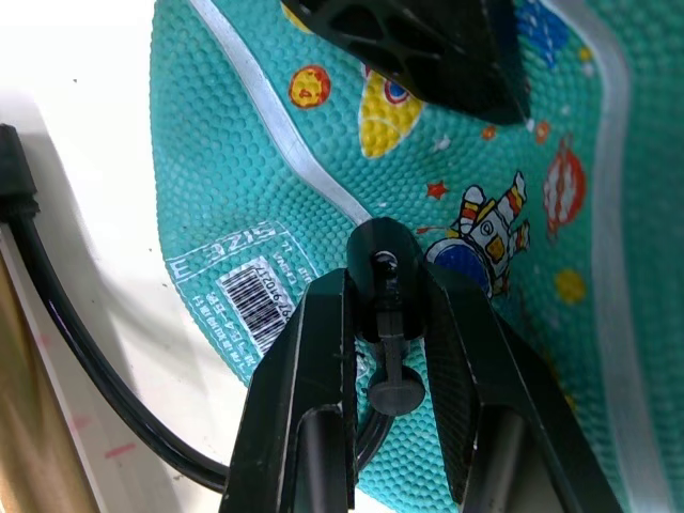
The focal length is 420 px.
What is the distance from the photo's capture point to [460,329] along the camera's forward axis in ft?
0.231

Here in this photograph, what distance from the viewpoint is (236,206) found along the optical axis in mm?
105

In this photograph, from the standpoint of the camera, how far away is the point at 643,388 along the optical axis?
0.060 meters

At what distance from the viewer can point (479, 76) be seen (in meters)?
0.075

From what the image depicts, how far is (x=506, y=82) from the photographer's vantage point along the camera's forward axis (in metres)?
0.074

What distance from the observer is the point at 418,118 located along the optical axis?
93mm

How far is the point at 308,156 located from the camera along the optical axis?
0.099 m

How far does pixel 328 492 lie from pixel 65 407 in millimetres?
143

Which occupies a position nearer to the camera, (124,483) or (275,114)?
(275,114)

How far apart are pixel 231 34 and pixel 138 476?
0.558 feet

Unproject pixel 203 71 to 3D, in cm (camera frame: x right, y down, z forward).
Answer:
(-3.1, -4.0, 9.3)

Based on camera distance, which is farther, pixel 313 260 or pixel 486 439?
pixel 313 260

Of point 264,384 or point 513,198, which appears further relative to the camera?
point 513,198

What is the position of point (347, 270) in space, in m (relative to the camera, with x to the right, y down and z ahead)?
(0.001, 0.004, 0.097)

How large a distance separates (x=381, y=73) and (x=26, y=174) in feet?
0.413

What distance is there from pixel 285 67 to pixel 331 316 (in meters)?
0.055

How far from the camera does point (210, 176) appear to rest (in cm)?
10.1
